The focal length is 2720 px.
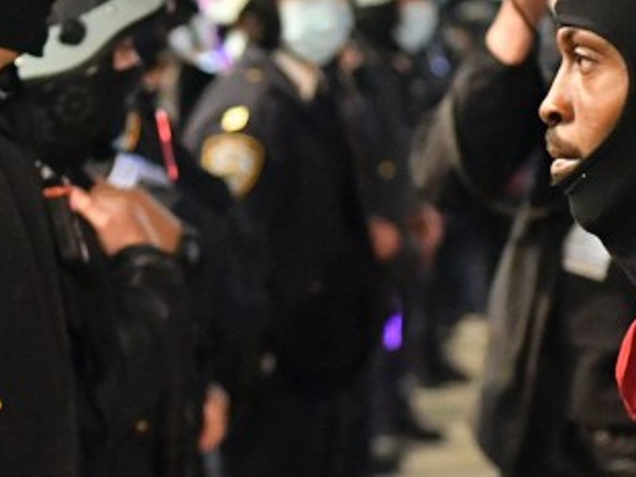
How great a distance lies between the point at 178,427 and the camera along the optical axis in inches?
244

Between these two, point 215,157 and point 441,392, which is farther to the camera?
point 441,392

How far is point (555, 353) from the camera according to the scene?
5.99 m

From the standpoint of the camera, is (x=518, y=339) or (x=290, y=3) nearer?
(x=518, y=339)

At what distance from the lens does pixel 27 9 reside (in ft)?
17.7

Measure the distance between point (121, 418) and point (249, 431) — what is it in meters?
3.43

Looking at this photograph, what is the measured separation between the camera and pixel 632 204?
11.9 feet

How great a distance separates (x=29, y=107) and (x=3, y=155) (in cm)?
113

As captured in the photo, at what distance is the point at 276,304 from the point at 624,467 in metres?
3.78

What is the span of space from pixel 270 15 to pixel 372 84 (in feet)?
8.93

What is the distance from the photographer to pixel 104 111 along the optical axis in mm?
6381

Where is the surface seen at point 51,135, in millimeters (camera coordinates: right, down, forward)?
(-610, -236, 6227)

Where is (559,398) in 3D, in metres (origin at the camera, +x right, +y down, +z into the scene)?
(0.53, 0.35, 5.98)

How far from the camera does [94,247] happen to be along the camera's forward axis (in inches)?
227

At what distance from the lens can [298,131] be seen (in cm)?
981

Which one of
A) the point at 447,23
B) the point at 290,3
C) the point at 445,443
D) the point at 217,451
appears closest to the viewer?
the point at 217,451

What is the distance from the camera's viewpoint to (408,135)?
44.7 feet

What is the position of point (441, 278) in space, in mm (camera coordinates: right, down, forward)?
(771, 249, 17089)

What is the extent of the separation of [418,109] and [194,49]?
195 cm

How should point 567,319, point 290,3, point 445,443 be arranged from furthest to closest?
point 445,443, point 290,3, point 567,319

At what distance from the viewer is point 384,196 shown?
11103 millimetres

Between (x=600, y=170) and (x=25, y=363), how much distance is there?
162 centimetres

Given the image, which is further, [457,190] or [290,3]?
[290,3]
